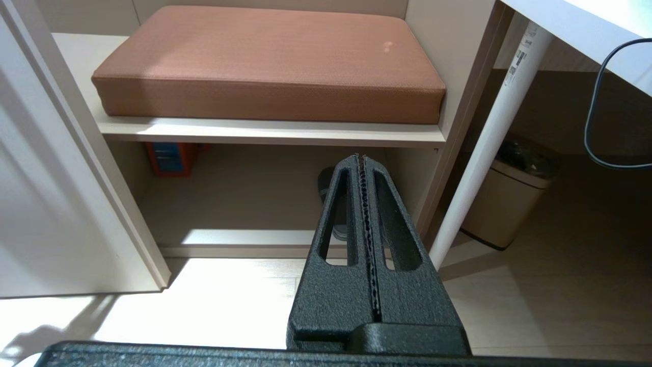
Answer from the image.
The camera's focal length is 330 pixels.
[request] Find the depth of the spot at pixel (21, 280). Roughly is fine.
[reply] Close to 30 inches.
[request] hey which is further back, the spot at pixel (137, 37) or the spot at pixel (572, 37)
[reply] That's the spot at pixel (137, 37).
[request] Which is more close to camera, the spot at pixel (109, 99) or the spot at pixel (207, 303)?
[reply] The spot at pixel (109, 99) is closest.
[request] the spot at pixel (241, 316) vs the spot at pixel (167, 158), which is further away
[reply] It would be the spot at pixel (167, 158).
[request] dist the spot at pixel (137, 37) to the spot at pixel (207, 303)? Roughly is fine.
[reply] It comes to 25 inches.
[request] Tell me the distance between the spot at pixel (109, 99) and the spot at pixel (167, 158). Roughly is fine.
[reply] About 15 inches, straight-line.
[request] Measure the straight-line distance from the spot at pixel (572, 37) to the spot at pixel (21, 280). Roughly is fine.
[reply] Around 44 inches, point to point.
